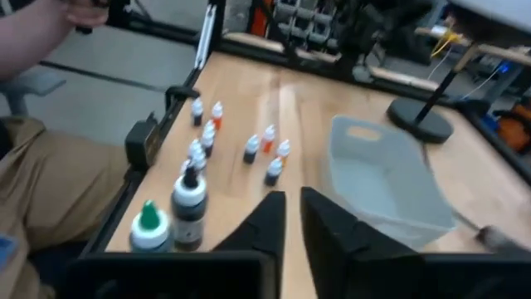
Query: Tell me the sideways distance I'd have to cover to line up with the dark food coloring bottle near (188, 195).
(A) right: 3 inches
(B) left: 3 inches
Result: B
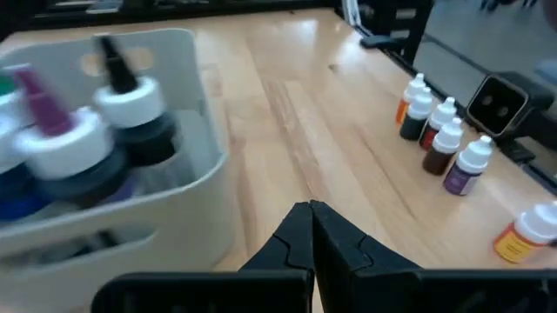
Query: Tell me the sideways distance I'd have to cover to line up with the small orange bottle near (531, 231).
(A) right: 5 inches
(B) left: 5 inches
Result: A
